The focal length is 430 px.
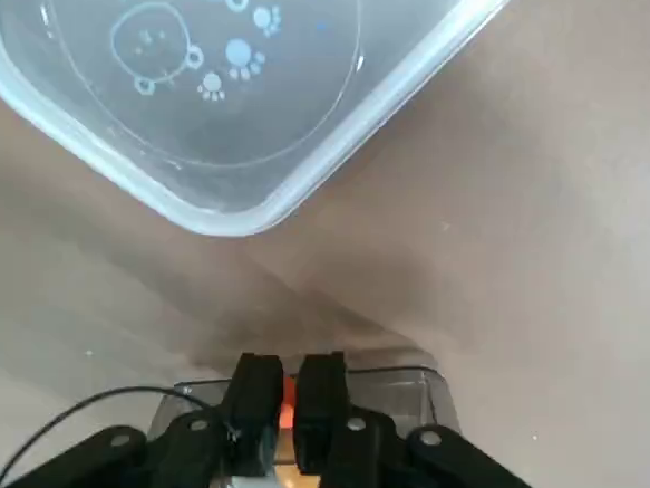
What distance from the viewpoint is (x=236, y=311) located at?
0.184 metres

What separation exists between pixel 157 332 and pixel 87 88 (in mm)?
106

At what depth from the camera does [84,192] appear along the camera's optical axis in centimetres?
15.5

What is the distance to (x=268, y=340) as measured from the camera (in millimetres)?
193

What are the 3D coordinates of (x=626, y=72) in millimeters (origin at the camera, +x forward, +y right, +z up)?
(128, 89, 51)

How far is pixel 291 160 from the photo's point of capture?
14.5 cm

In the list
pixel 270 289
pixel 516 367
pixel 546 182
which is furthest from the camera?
pixel 516 367

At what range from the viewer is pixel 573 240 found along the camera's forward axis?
0.160 meters

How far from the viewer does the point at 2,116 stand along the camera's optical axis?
14.0 centimetres

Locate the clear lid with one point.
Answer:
(217, 91)

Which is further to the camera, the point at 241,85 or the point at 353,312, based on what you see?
the point at 353,312

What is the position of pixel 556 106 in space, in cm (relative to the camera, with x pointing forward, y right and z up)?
(13.4, 7.2, 4.3)

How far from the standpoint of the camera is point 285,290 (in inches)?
6.97

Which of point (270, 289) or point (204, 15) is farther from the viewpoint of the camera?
point (270, 289)

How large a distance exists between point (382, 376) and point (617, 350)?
0.339ft

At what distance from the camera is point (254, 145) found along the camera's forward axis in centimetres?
14.2

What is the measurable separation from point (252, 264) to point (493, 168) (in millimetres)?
95
